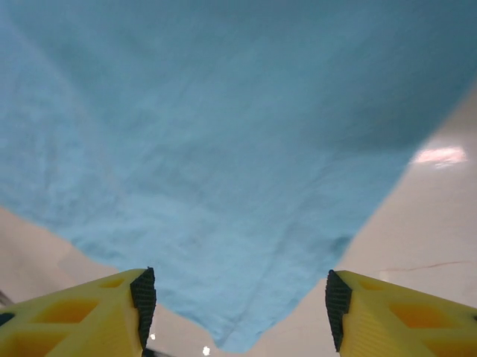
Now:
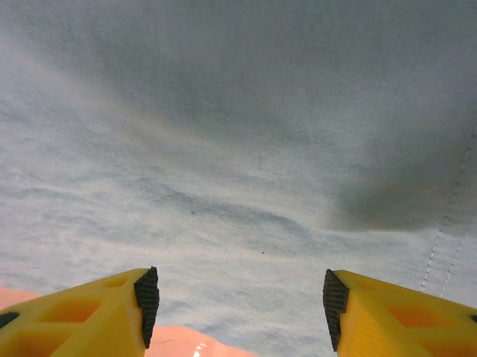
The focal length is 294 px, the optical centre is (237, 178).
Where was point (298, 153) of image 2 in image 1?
out of view
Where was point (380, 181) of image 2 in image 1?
out of view
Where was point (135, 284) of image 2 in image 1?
on the gripper
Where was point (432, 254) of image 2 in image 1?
out of view
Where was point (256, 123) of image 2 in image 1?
out of view
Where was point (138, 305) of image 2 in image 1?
on the gripper
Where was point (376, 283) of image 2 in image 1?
on the gripper
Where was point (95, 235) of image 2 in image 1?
hidden
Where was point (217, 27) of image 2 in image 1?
out of view
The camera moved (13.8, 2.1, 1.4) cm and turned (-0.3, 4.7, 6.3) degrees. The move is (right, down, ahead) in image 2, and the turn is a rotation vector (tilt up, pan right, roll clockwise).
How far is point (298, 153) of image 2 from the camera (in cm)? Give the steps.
In image 1: out of view, so can't triangulate
Depth by eye ≈ 9.1 cm
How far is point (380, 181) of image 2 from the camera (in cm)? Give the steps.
In image 1: out of view, so can't triangulate
Depth by eye ≈ 8.9 cm
